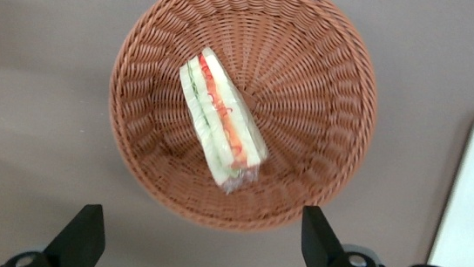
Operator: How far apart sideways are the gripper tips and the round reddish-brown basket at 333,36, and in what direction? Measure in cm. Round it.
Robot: 12 cm right or so.
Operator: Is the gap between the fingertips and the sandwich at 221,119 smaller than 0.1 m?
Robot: no
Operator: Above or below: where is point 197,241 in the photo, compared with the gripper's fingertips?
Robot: In the photo, point 197,241 is below the gripper's fingertips.
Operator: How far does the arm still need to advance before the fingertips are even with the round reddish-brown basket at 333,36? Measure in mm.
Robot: Something like 215 mm.
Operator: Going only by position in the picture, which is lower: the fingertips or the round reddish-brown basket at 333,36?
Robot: The fingertips are lower in the picture.
